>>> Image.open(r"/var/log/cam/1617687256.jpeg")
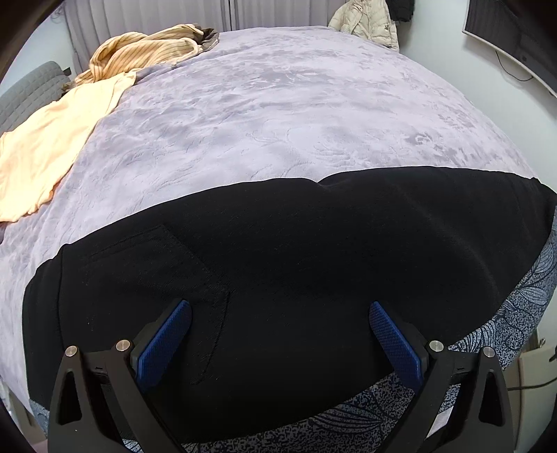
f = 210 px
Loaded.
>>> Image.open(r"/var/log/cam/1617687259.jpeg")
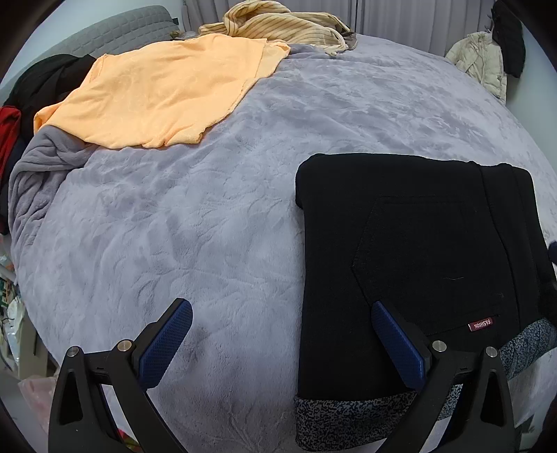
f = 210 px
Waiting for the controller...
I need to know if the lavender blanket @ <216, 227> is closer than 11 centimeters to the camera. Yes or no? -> No.
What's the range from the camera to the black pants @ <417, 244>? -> 11.4 centimeters.
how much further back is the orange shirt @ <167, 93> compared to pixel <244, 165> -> Roughly 10.1 centimeters.
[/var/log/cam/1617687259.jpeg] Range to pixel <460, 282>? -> Somewhere near 10.0 centimeters.
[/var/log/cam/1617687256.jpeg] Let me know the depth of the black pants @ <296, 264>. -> About 11.8 centimeters.
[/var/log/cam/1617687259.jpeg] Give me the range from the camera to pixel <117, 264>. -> It's roughly 16.0 centimeters from the lens.
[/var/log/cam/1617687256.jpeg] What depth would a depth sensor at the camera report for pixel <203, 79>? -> Around 31.3 centimeters.
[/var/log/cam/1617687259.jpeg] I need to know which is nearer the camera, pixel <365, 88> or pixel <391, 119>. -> pixel <391, 119>
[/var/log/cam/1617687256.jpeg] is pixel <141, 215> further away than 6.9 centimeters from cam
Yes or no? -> Yes.
